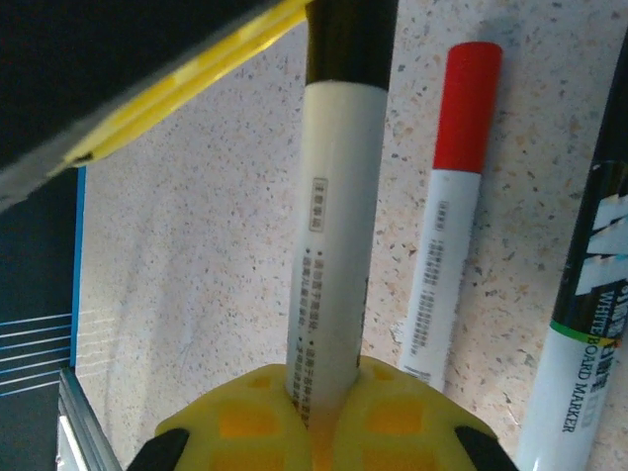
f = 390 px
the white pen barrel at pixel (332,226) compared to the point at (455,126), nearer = The white pen barrel at pixel (332,226)
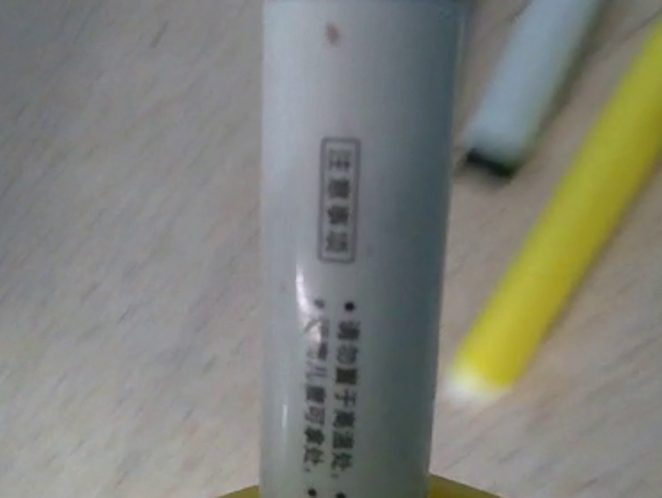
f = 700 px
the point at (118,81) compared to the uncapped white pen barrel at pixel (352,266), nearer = The uncapped white pen barrel at pixel (352,266)
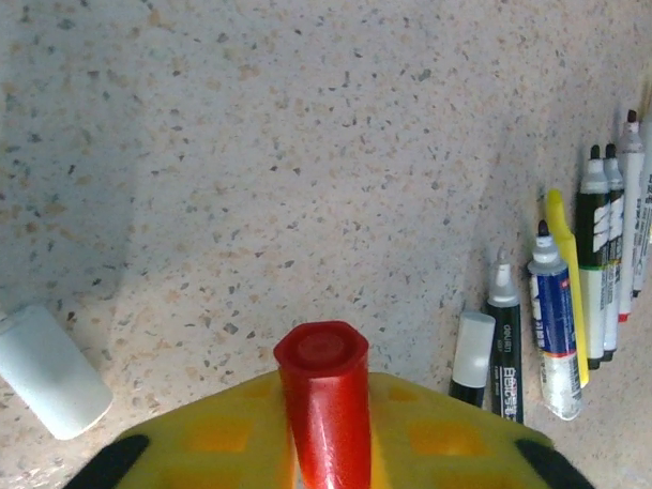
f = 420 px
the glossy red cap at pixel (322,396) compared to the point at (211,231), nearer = The glossy red cap at pixel (322,396)
